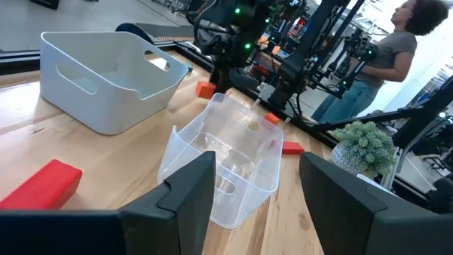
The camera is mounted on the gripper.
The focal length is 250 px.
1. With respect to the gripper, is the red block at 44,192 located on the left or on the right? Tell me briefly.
That's left.
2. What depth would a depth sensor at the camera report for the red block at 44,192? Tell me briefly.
I'd estimate 0.20 m.
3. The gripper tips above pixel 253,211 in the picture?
Yes.
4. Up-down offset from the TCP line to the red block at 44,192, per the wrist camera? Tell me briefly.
Just 0.07 m down.
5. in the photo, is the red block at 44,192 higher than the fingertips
No.
